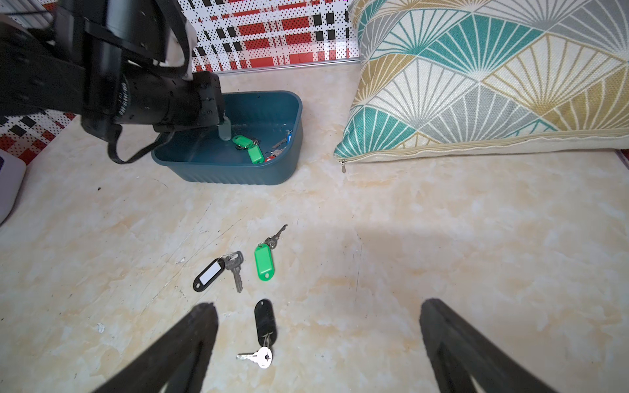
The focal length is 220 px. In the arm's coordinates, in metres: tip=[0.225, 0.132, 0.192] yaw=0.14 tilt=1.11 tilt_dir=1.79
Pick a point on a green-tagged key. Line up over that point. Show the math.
Green-tagged key: at (265, 266)
Where the gripper would land: (344, 349)
Error right in the picture: about -0.100 m
Error up in the picture: about 0.088 m
Picture right, in the arm's axes = (cos(yaw), sin(yaw)) = (cos(0.14), sin(0.14)) = (0.990, 0.140)
Picture up, in the arm's axes = (-sin(yaw), cos(yaw)) = (-0.140, 0.990)
Move = error right * picture right + error up * picture up = -0.100 * (0.990, 0.140) + 0.088 * (-0.140, 0.990) = (-0.111, 0.073) m
Target = tip + move = (0.225, 0.132) + (-0.111, 0.073) = (0.114, 0.205) m
Distance to move = sqrt((-0.111)^2 + 0.073^2) = 0.133 m
Lined up already (within 0.02 m)? 0.133 >= 0.02, so no
